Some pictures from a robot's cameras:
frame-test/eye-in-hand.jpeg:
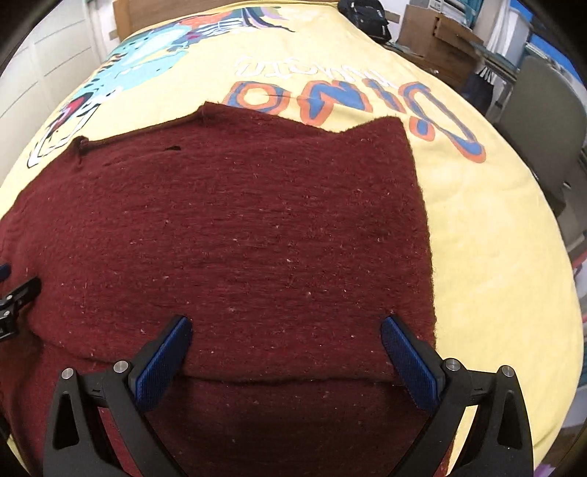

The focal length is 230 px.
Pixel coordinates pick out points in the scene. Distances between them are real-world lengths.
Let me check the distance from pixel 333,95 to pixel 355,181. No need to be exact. 17 cm.
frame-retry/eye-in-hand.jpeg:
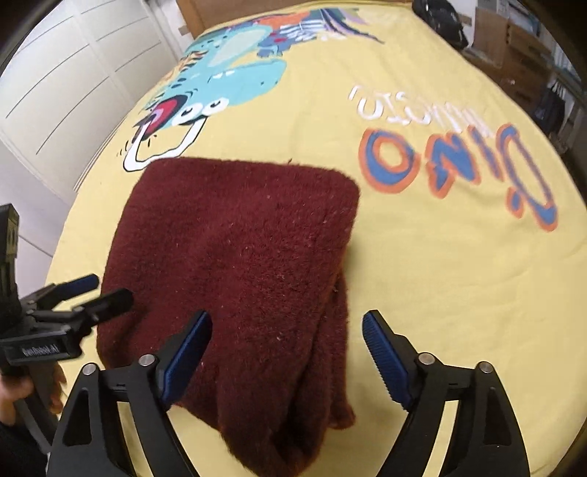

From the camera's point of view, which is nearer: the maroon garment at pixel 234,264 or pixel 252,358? Pixel 252,358.
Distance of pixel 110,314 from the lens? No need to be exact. 12 cm.
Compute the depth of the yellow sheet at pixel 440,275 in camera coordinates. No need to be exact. 18 cm.
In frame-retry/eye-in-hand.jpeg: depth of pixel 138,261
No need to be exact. 17 cm.
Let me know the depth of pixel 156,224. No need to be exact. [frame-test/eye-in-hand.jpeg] 13 cm.
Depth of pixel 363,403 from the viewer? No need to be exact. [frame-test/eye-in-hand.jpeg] 9 cm.
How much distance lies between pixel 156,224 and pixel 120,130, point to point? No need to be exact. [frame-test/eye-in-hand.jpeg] 19 cm.
